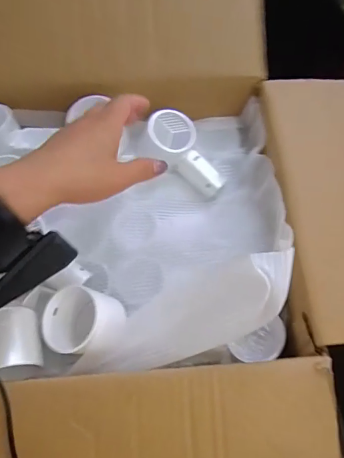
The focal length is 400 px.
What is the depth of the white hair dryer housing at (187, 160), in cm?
48.1
